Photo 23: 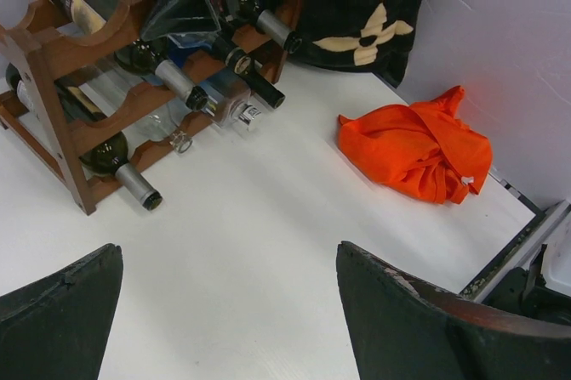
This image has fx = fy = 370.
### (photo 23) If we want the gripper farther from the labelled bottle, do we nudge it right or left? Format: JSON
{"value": "right"}

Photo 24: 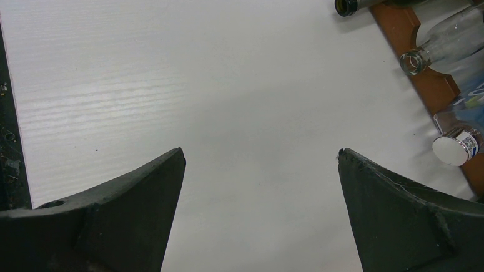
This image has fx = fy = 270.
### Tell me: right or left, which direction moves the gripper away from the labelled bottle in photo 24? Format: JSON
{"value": "left"}

